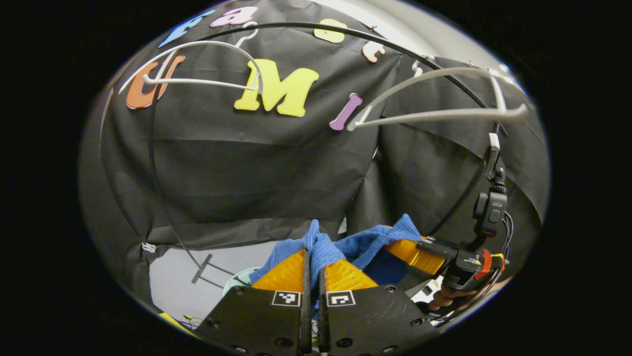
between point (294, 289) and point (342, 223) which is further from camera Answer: Point (342, 223)
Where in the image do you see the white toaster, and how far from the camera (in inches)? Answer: No white toaster visible
